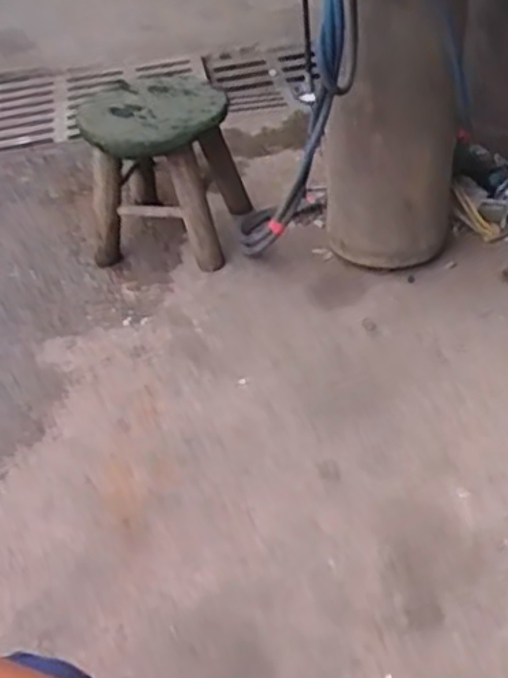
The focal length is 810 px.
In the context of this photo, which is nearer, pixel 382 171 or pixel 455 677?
pixel 455 677

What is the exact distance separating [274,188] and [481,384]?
0.73 m

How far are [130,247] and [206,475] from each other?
568 millimetres

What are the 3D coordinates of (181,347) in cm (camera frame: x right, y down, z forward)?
(-11.8, 1.4, 133.5)

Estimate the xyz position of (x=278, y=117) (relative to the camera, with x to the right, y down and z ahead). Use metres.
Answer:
(0.064, -0.555, 2.050)

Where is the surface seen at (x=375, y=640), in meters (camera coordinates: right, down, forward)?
(0.139, 0.345, 0.900)

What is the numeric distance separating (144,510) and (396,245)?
632 mm

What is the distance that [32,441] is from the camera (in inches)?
47.26

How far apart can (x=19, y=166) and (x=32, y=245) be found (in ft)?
1.18

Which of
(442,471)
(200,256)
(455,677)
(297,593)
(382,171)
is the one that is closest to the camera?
(455,677)

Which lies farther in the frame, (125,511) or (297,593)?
(125,511)

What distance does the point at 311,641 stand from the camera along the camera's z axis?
0.92 metres

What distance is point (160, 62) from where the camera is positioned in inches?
87.38

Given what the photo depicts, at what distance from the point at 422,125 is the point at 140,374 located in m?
0.59

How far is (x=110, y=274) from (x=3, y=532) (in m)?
0.59

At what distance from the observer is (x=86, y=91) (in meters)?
2.06

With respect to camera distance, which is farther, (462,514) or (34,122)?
(34,122)

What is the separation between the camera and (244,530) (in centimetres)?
104.8

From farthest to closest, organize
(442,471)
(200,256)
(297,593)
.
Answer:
(200,256), (442,471), (297,593)

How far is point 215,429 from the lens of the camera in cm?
116.4

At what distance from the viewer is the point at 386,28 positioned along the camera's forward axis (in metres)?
1.16

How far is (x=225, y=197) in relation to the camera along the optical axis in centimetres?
163.5

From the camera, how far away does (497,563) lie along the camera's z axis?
0.96 meters
